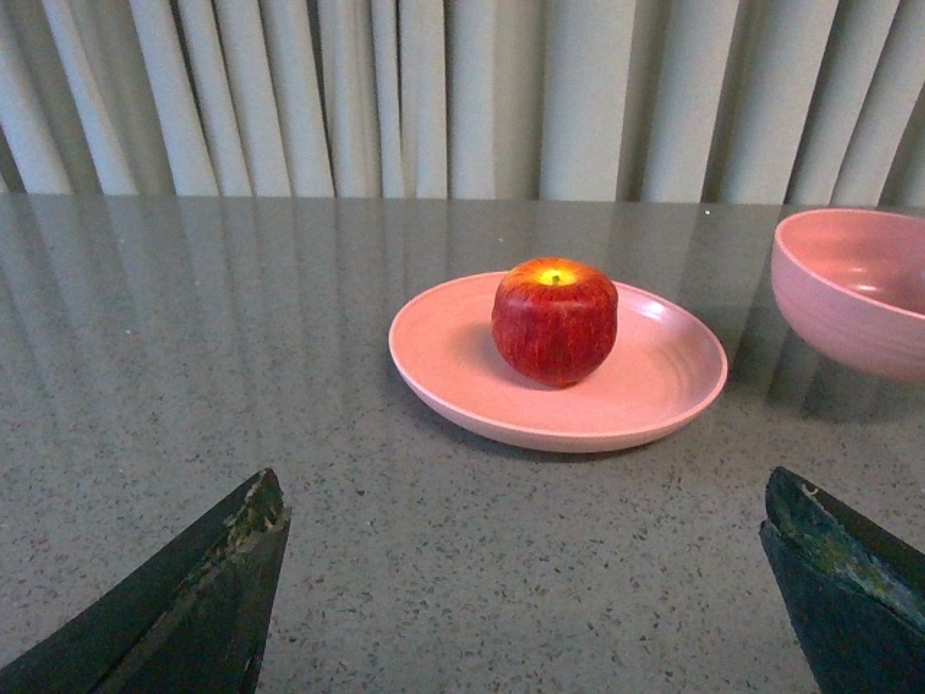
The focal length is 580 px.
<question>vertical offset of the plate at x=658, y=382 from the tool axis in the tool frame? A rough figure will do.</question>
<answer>11 centimetres down</answer>
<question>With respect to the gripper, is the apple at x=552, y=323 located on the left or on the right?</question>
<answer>right</answer>
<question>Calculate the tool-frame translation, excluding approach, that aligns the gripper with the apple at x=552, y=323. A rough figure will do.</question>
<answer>4 centimetres to the right; 7 centimetres down</answer>
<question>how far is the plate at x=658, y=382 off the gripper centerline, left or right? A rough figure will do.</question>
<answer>11 centimetres to the right</answer>
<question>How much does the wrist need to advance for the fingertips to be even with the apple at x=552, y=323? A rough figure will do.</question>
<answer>about 19 centimetres</answer>
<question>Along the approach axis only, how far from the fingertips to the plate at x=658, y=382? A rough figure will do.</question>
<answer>about 21 centimetres</answer>
